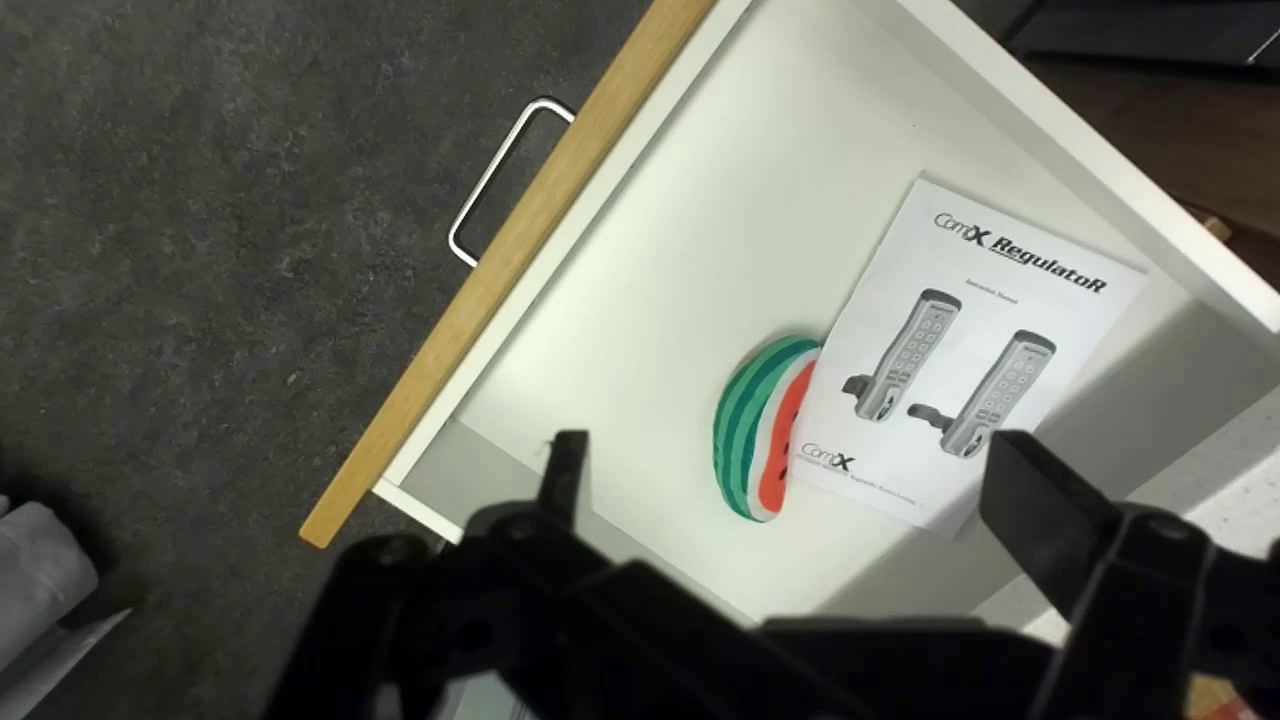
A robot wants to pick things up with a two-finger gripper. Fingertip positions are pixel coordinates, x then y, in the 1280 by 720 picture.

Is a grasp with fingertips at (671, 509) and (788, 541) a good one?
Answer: No

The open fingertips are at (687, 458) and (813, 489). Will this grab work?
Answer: Yes

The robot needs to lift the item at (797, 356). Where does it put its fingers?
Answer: [[698, 421], [806, 440]]

